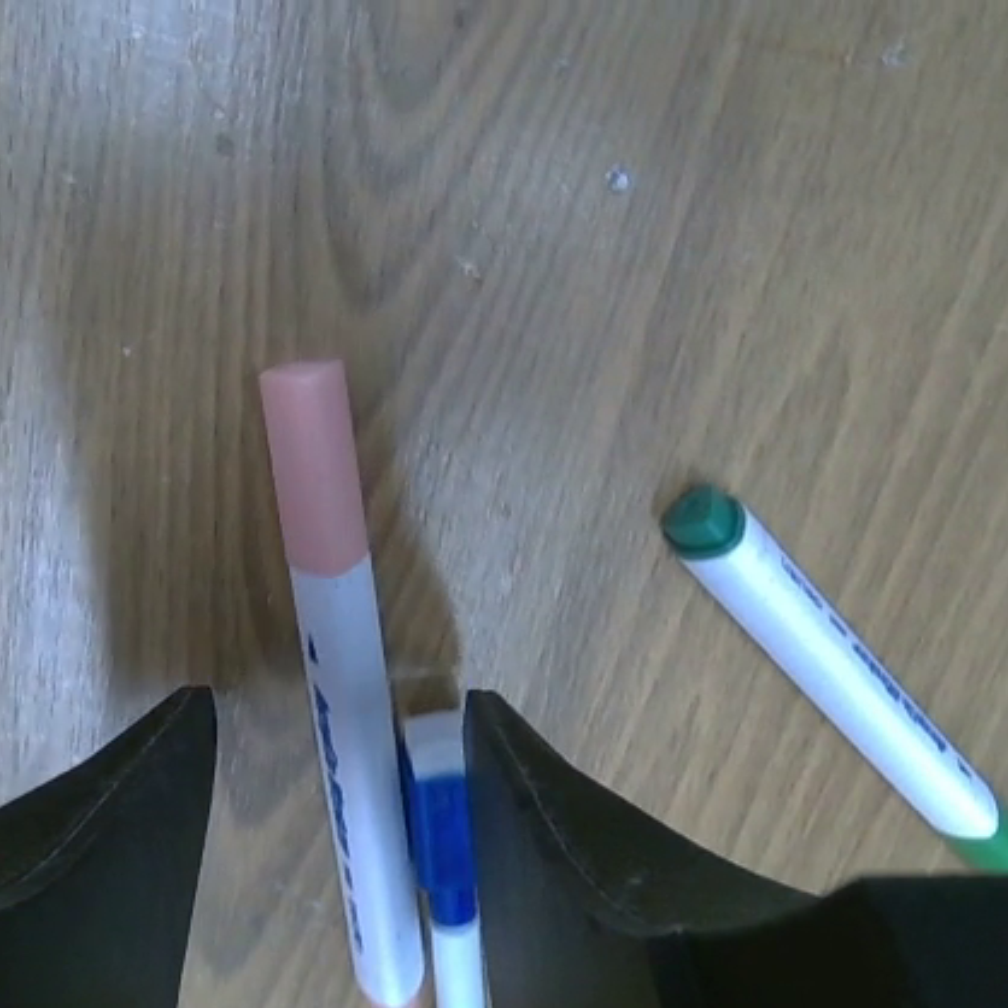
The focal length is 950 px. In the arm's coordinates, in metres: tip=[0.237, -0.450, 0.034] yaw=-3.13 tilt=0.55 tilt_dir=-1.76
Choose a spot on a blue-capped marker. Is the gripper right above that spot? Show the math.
Blue-capped marker: at (432, 736)
Spot straight below the gripper: (336, 703)
Error right in the image ≈ 0.017 m
Error up in the image ≈ -0.009 m
Image right, in the arm's axes = (cos(yaw), sin(yaw)) = (cos(-3.13), sin(-3.13)) = (-1.000, -0.012)
Image up, in the arm's axes = (-sin(yaw), cos(yaw)) = (0.012, -1.000)
Move = error right × image right + error up × image up = 0.017 × (-1.000, -0.012) + (-0.009) × (0.012, -1.000) = (-0.017, 0.009) m
Goal = tip + move = (0.237, -0.450) + (-0.017, 0.009) = (0.220, -0.441) m
Length of the move = √((-0.017)² + 0.009²) = 0.019 m
Lined up (within 0.02 m)? 0.019 < 0.02, so yes
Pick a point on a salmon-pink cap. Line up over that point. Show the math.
Salmon-pink cap: at (314, 471)
Spot straight below the gripper: (336, 703)
Error right in the image ≈ -0.002 m
Error up in the image ≈ 0.038 m
Image right, in the arm's axes = (cos(yaw), sin(yaw)) = (cos(-3.13), sin(-3.13)) = (-1.000, -0.012)
Image up, in the arm's axes = (-sin(yaw), cos(yaw)) = (0.012, -1.000)
Move = error right × image right + error up × image up = -0.002 × (-1.000, -0.012) + 0.038 × (0.012, -1.000) = (0.002, -0.038) m
Goal = tip + move = (0.237, -0.450) + (0.002, -0.038) = (0.239, -0.488) m
Length of the move = √(0.002² + (-0.038)²) = 0.038 m
Lined up before moving (within 0.02 m)? 0.038 ≥ 0.02, so no
